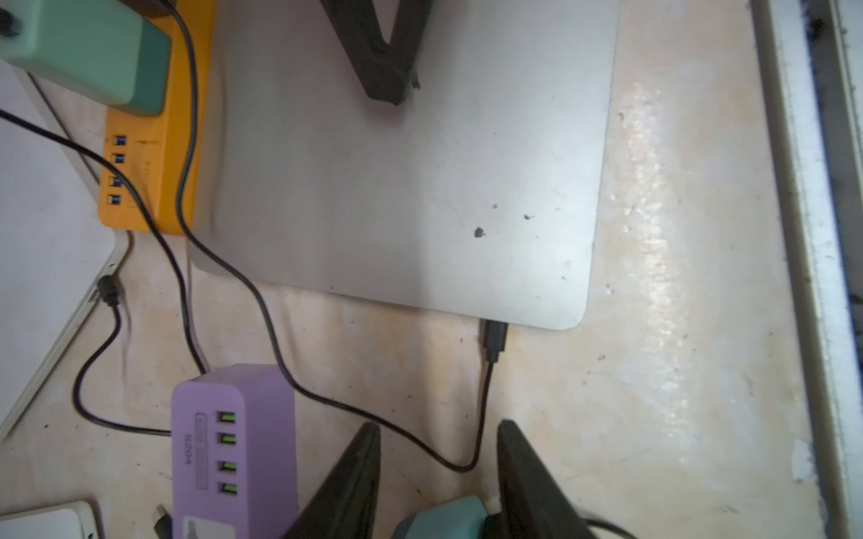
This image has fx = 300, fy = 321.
In this image, how far are the gripper's fingertips from the green adapter at (89,46)?
(A) 44.2 cm
(B) 20.7 cm
(C) 94.3 cm
=> (B)
how much to move the arm left or right and up or down so it lines up with the grey laptop at (411,187)
(A) 1.0 cm to the left; 5.6 cm down
(B) 1.0 cm to the left; 5.6 cm up
=> (B)
Relative to my fingertips, how far to the side is the purple power strip at (233,443)?
(A) 9.6 cm to the left
(B) 9.6 cm to the right
=> (A)
How much more forward travel do the fingers need to be level with the purple power strip at (233,443)?
(A) 0.7 cm
(B) 6.1 cm
(C) 1.5 cm
(D) 3.0 cm
=> (D)
What advance is still needed to bring the fingertips level with the grey laptop at (411,187)?
(A) 7.5 cm
(B) 4.9 cm
=> (A)
What vertical correction in the tool frame aligns the tool tip with the purple power strip at (233,443)?
(A) 4.7 cm down
(B) 4.7 cm up
=> (A)
